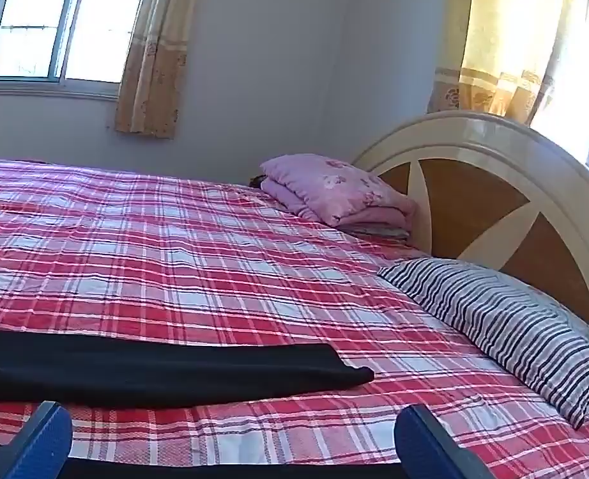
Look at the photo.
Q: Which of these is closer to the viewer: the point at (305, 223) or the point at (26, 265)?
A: The point at (26, 265).
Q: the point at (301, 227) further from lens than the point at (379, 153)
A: Nope.
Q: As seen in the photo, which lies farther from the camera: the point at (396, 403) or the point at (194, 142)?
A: The point at (194, 142).
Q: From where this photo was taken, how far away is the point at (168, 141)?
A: Approximately 7.4 feet.
